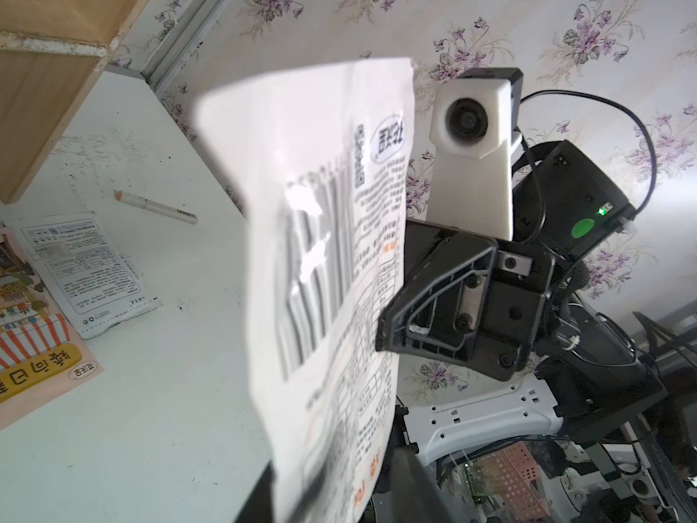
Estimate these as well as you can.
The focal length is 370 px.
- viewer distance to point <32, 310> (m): 0.367
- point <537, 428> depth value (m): 0.485
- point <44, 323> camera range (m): 0.370
